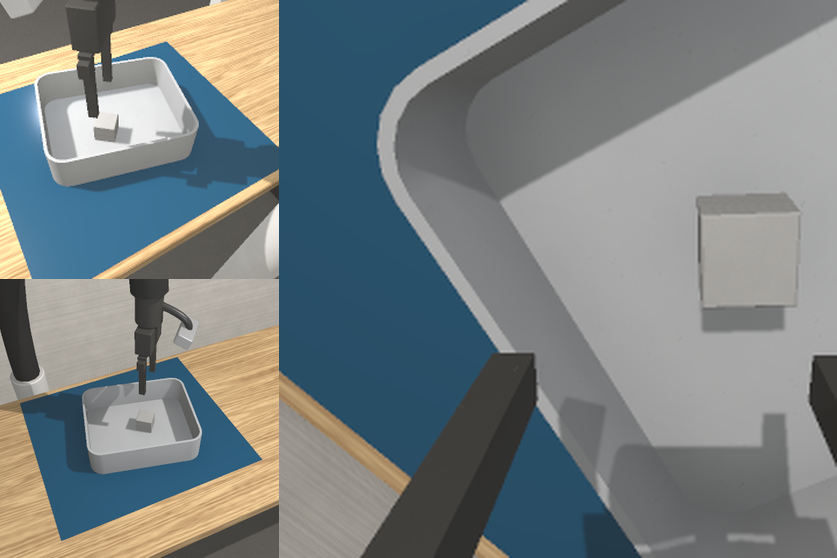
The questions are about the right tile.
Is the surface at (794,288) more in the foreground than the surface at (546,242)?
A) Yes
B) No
A
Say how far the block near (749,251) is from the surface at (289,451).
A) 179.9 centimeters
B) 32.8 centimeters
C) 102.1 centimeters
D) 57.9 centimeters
D
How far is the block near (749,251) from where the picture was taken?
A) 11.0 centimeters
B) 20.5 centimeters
B
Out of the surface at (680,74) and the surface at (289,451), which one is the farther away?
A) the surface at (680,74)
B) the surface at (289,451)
B
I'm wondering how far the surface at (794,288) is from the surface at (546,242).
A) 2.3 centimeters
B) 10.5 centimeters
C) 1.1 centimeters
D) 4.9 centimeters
B
